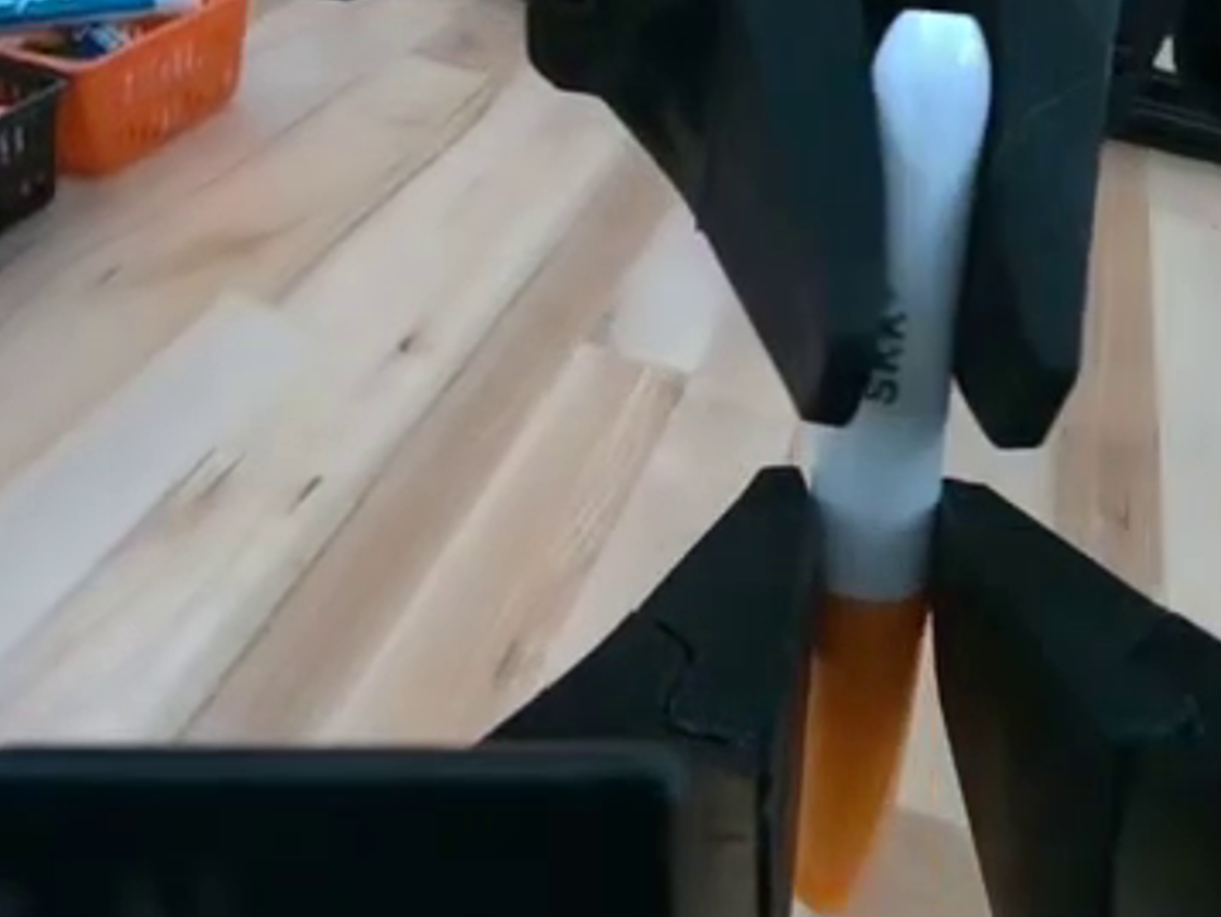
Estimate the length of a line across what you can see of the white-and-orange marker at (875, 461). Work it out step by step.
Physical span ≈ 1.1 cm
Endpoints: (816, 454), (942, 469)
Apparent span = √((942 − 816)² + (469 − 454)²) = 127 px
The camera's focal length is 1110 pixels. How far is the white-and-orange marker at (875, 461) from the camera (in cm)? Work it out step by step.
Distance from the camera = focal length × physical span / apparent span = 1110 × 1.1 / 127 = 9.6 cm
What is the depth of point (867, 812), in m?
0.11
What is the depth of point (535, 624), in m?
0.32
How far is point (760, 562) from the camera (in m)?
0.08
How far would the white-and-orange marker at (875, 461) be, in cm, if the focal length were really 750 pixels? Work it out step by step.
Distance from the camera = focal length × physical span / apparent span = 750 × 1.1 / 127 = 6.5 cm
